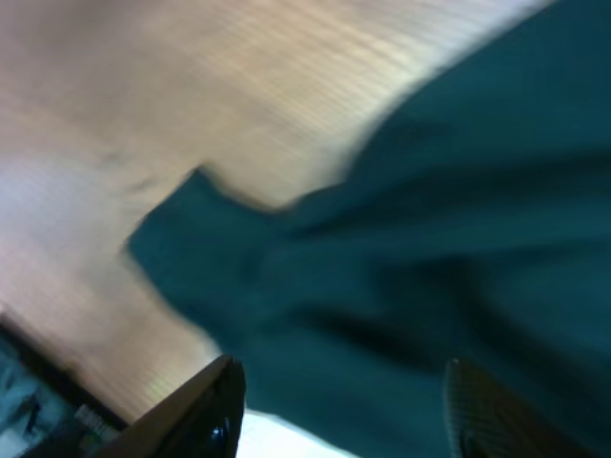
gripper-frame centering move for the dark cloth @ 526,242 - 10.9 centimetres to the right and 4.0 centimetres down
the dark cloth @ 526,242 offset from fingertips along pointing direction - 15.0 centimetres
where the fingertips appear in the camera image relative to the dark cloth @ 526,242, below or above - below
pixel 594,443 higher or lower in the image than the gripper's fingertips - lower
